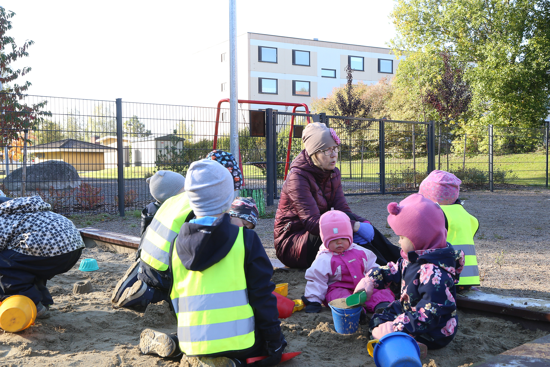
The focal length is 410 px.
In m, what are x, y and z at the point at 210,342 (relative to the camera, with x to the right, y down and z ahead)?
(-0.30, 0.73, 1.89)

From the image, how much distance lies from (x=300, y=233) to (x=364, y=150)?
933 cm

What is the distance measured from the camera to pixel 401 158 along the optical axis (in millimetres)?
13672

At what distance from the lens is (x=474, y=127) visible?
1947cm

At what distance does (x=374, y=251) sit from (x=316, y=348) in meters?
1.43

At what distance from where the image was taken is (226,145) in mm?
10078

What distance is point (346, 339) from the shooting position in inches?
98.7

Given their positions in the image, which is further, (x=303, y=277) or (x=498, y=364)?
(x=303, y=277)

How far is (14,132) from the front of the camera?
819 centimetres

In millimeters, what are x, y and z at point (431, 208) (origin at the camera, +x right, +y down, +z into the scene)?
(840, 133, 2195)

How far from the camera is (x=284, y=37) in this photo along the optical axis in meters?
40.8

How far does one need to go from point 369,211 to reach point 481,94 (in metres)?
16.9

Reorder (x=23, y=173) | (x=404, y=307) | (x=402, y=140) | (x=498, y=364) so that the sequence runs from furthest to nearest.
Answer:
(x=402, y=140)
(x=23, y=173)
(x=404, y=307)
(x=498, y=364)

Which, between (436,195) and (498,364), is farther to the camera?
(436,195)

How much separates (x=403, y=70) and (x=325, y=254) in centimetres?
2751

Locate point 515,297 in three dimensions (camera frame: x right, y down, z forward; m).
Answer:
(1.78, 0.85, 3.04)

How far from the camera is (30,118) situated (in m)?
8.25

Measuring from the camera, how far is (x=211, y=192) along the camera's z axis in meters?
1.96

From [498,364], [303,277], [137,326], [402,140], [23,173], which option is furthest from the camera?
[402,140]

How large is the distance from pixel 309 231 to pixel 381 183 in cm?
943

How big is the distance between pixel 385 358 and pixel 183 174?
342 inches

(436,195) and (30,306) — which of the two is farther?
(436,195)

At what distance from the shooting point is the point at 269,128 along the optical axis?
1002cm
